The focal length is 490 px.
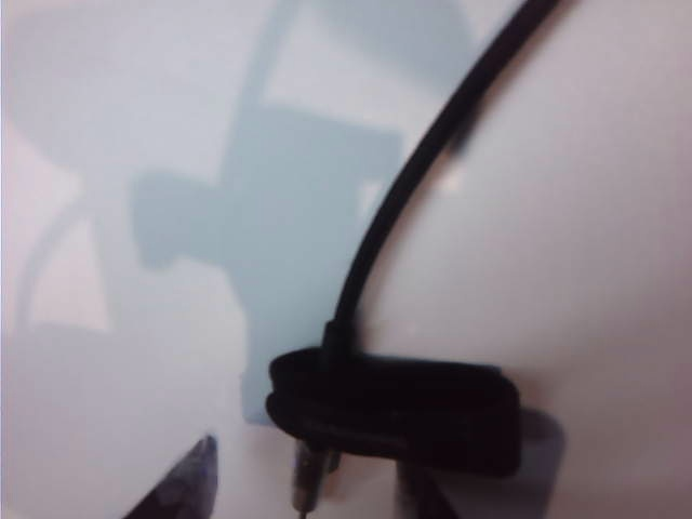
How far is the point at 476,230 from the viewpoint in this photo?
83mm

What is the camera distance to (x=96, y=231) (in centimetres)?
10.7

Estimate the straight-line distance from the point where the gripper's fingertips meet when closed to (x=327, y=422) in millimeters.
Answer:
11

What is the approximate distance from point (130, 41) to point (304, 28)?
0.033m

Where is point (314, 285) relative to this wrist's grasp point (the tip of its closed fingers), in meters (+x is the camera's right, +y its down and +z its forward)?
(0.001, -0.032, 0.001)

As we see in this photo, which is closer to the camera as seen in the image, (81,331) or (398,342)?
(398,342)

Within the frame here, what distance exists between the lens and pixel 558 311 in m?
0.085

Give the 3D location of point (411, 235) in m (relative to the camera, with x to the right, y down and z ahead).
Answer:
(0.010, -0.004, 0.087)

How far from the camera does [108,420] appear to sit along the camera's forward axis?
12.8 cm

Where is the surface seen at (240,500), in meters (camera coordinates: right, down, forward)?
(-0.028, 0.062, 0.126)

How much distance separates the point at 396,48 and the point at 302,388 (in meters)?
0.062

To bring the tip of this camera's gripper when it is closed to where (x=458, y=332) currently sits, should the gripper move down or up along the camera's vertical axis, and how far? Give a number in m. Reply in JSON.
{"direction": "up", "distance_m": 0.023}

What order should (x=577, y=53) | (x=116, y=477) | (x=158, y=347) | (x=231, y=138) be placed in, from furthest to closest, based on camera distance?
(x=116, y=477), (x=158, y=347), (x=231, y=138), (x=577, y=53)

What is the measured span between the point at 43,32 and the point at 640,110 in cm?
10.3

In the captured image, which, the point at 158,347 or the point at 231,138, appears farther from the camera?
the point at 158,347

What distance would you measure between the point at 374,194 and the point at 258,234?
2.5 cm

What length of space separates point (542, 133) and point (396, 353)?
48mm

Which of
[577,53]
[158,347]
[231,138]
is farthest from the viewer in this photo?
[158,347]

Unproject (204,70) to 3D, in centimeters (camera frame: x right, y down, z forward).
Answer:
(-2.6, -3.3, 8.7)

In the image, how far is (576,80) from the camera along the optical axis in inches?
2.83

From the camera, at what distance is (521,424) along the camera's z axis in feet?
0.314

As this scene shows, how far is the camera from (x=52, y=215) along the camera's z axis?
4.28 inches

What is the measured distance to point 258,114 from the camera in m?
0.088

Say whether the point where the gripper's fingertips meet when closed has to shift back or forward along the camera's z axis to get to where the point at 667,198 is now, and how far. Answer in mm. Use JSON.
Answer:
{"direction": "back", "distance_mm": 21}

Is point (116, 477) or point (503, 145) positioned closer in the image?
point (503, 145)

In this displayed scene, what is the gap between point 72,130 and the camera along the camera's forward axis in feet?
0.324
